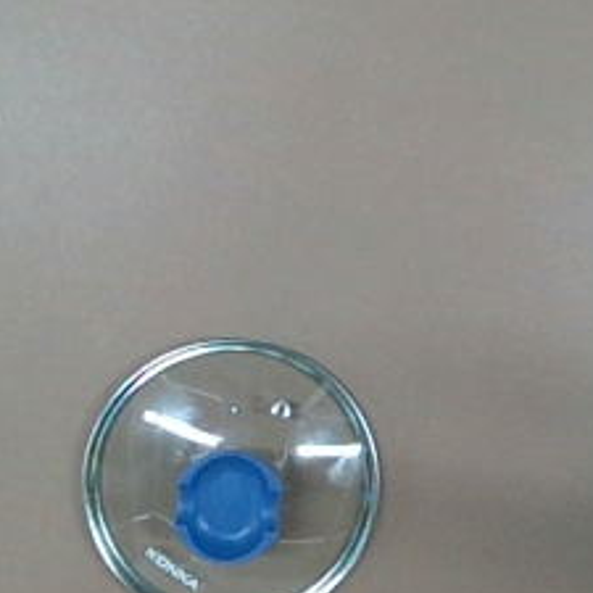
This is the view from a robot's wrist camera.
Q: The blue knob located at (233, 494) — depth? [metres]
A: 0.550
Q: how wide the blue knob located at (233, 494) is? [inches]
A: 2.1
